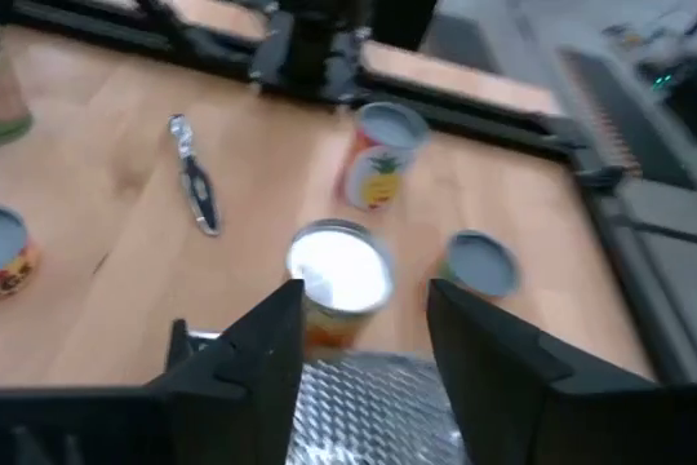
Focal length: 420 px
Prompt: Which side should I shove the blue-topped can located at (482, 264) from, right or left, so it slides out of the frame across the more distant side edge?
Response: right

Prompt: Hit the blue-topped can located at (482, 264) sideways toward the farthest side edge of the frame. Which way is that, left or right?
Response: left

